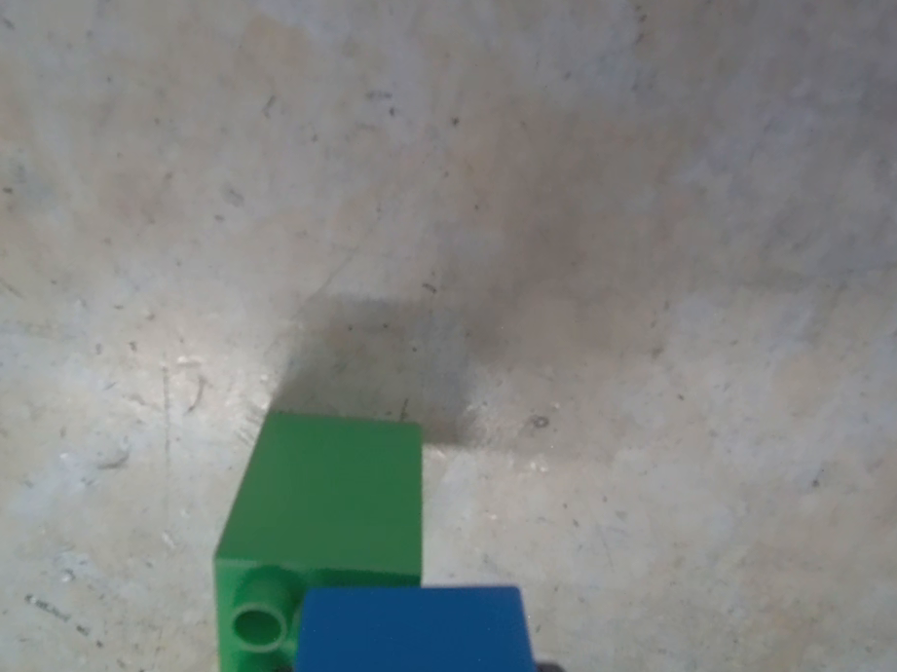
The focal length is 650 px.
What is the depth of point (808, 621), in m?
0.154
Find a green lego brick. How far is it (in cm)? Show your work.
Pixel: (325, 509)
Edge pixels: (214, 561), (421, 561)
Size in the image = 421 - 214 = 207 px
Actual size ≈ 3.2 cm
Depth = focal length · actual size / size in the image = 650 · 3.2 / 207 = 10.0 cm
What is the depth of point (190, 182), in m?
0.115
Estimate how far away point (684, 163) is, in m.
0.112
